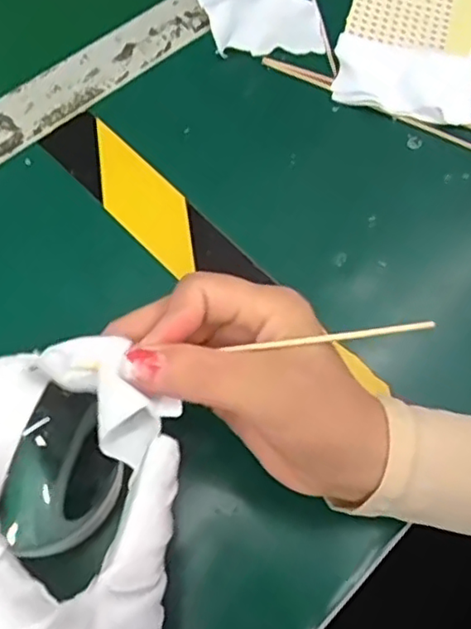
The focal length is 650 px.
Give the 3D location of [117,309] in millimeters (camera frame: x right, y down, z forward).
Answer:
(-62, -3, 341)

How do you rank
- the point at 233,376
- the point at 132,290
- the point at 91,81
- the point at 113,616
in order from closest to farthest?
the point at 113,616 → the point at 233,376 → the point at 132,290 → the point at 91,81

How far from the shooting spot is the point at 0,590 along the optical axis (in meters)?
0.176

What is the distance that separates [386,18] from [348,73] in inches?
2.92

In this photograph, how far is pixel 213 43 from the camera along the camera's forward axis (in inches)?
17.06

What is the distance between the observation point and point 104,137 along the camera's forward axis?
395mm

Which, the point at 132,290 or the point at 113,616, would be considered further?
the point at 132,290

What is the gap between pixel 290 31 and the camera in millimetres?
433

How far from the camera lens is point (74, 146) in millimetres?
391

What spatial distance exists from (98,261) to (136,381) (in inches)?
5.69

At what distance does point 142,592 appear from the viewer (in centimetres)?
21.7

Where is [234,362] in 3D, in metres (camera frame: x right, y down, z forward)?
(0.000, 0.017, 0.233)

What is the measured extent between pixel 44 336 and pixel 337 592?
19.3 cm

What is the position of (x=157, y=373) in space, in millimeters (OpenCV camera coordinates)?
(-27, 21, 228)

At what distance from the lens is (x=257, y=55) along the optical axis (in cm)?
43.2

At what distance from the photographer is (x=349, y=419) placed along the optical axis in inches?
9.55

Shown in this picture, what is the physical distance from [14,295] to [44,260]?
24mm

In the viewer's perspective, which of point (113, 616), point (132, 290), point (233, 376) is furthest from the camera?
point (132, 290)

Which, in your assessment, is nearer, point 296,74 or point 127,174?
point 127,174

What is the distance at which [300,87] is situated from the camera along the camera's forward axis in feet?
1.387

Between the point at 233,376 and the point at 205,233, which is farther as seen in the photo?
the point at 205,233

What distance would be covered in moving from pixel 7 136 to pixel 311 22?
21.6 cm

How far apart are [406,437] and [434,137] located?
0.231 metres
